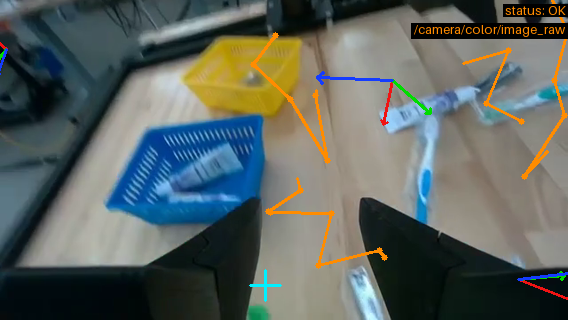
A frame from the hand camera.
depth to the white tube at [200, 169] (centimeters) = 33
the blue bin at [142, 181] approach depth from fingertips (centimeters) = 20
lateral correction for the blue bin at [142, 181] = left
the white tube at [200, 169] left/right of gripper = left
